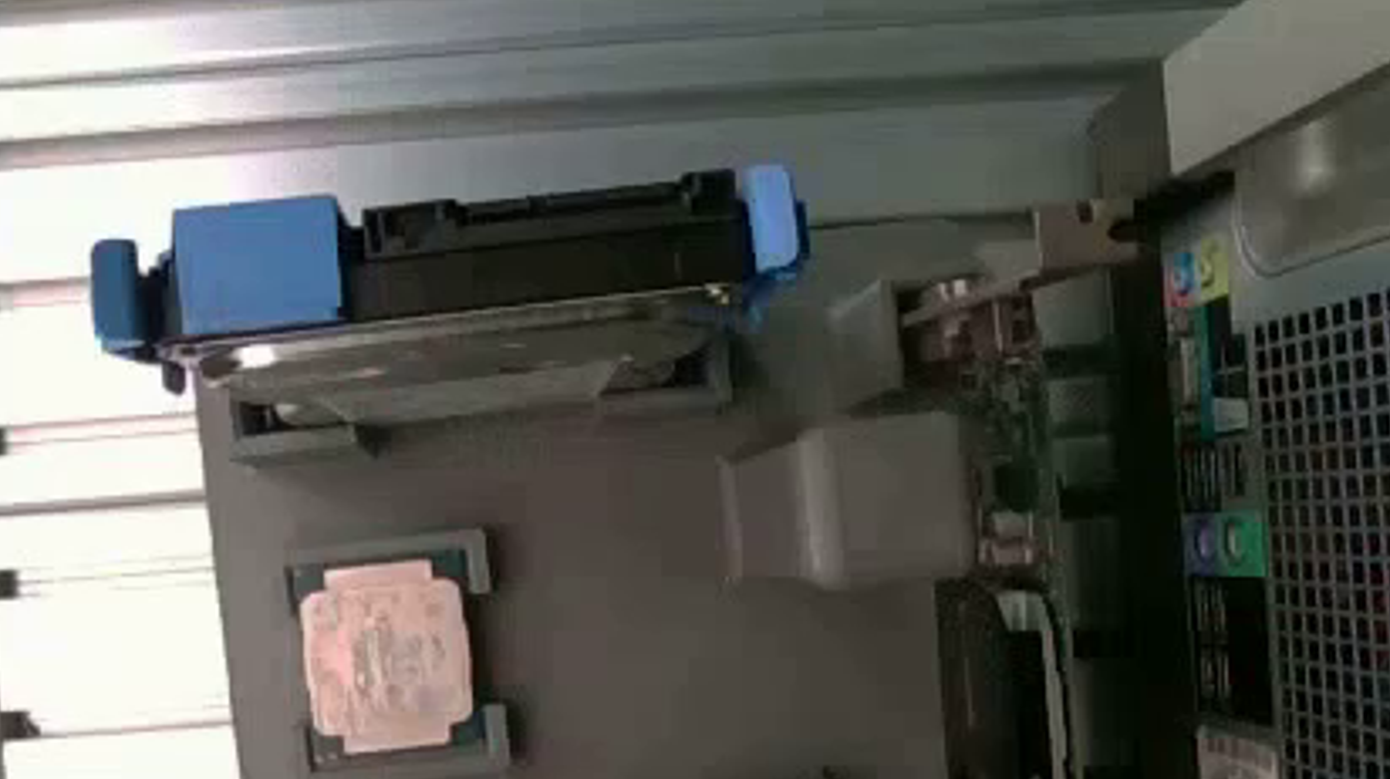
The width of the processor chip is 4.3 cm.
Seen from the camera, the processor chip lies at a depth of 34.2 cm.
